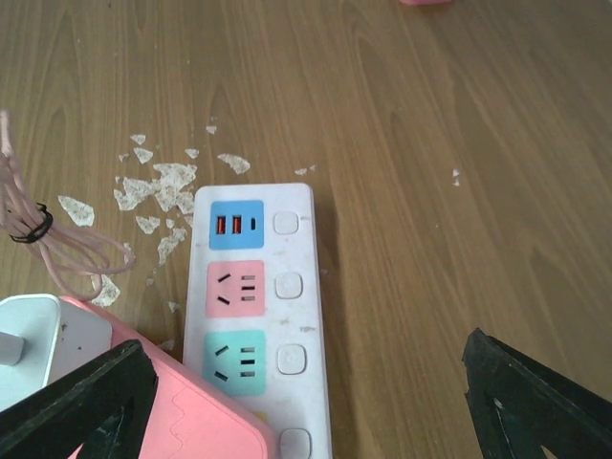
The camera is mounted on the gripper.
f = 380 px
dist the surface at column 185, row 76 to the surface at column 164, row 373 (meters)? 0.263 m
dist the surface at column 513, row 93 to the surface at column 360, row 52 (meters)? 0.146 m
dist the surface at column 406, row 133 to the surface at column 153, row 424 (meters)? 0.272 m
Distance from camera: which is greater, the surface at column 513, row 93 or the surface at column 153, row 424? The surface at column 513, row 93
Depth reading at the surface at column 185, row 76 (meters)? 0.332 m
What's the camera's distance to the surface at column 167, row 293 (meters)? 0.248 m
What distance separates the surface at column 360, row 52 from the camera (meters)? 0.355 m
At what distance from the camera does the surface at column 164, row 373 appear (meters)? 0.172 m
